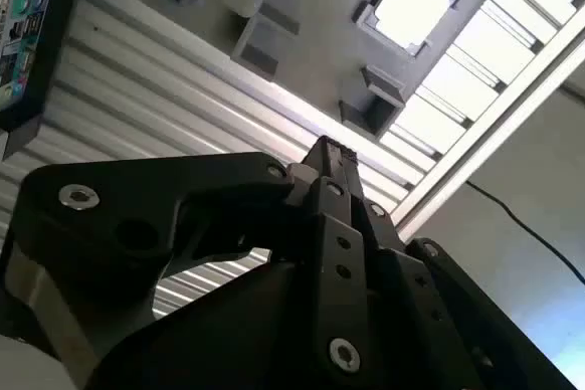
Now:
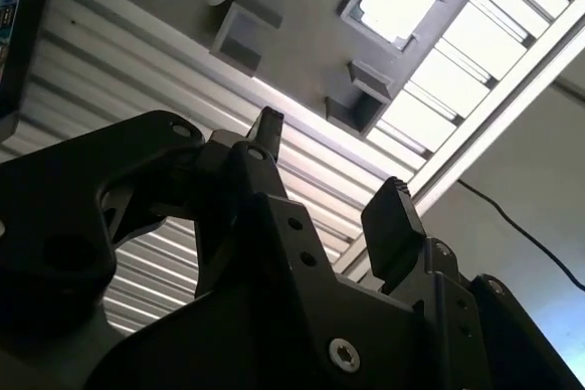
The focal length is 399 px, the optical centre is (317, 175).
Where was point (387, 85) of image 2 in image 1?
[400, 90]
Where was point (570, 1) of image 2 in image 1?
[577, 8]
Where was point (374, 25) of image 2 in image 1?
[387, 32]
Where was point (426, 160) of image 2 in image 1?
[436, 162]
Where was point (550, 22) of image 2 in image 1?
[558, 28]
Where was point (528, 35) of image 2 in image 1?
[536, 41]
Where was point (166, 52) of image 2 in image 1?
[185, 57]
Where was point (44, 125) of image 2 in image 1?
[65, 127]
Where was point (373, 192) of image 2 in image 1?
[385, 194]
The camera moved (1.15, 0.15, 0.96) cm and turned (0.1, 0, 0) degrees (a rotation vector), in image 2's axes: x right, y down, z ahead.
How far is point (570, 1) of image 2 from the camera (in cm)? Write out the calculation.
Same point in image 1: (577, 8)
Lens distortion: small
With the camera's turn undone = (577, 8) rotated by (-0.1, 0, 0) degrees = (577, 9)
Parallax in y = 9 − 1 = 8 px, too small to triangulate
Estimated depth ≈ 29.1 cm
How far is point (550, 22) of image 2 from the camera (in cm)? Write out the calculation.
Same point in image 1: (558, 28)
Lens distortion: small
With the camera's turn undone = (558, 28) rotated by (-0.1, 0, 0) degrees = (558, 29)
Parallax in x = 558 − 550 = 8 px, too small to triangulate
Estimated depth ≈ 29.9 cm
